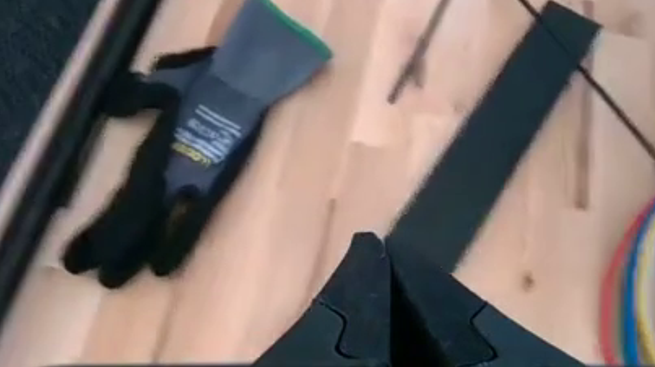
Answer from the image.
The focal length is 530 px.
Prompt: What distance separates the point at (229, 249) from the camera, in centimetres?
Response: 35.4

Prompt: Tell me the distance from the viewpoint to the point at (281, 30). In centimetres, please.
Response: 38.8

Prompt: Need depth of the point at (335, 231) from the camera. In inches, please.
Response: 14.1

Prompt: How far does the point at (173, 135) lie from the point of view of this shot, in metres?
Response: 0.375

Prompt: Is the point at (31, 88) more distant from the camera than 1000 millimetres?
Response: no

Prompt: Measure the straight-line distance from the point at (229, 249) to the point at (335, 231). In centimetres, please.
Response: 7.2

